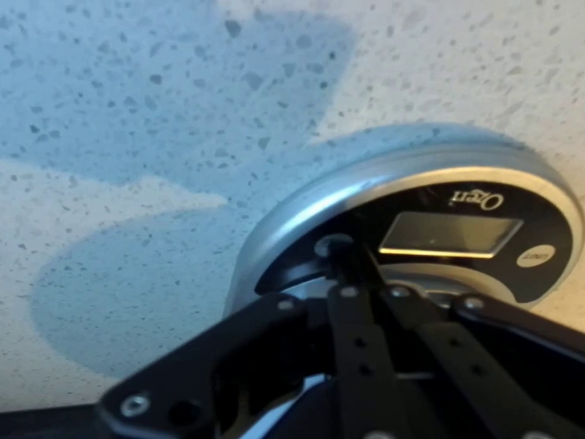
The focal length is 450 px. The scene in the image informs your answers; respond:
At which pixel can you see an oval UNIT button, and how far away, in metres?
(535, 256), 0.196 metres

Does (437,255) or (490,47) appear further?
(437,255)

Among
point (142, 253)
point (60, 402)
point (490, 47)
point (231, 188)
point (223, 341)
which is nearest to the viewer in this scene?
point (223, 341)

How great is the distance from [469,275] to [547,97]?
0.259ft

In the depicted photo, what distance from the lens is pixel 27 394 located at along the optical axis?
1.007 feet

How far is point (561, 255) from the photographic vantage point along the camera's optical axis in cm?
19.8

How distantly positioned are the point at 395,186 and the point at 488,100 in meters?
0.043

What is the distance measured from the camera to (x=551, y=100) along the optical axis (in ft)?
0.523

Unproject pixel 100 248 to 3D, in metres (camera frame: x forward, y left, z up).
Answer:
(0.190, 0.084, -0.013)

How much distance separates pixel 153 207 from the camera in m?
0.174

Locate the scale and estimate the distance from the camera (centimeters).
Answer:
[289,210], 16.5 centimeters

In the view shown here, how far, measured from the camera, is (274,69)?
13.5 centimetres

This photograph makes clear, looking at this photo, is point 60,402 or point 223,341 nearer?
point 223,341

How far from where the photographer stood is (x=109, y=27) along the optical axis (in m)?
0.118

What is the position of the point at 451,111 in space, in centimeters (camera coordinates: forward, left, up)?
(15.7, -5.4, 3.7)

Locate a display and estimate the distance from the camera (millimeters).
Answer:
(451, 234), 177 millimeters

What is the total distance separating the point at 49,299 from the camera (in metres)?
0.216

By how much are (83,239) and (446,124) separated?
15.0cm

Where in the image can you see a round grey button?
[323, 245]

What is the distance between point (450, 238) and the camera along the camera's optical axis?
17.9 centimetres

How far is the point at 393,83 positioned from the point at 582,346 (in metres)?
0.089
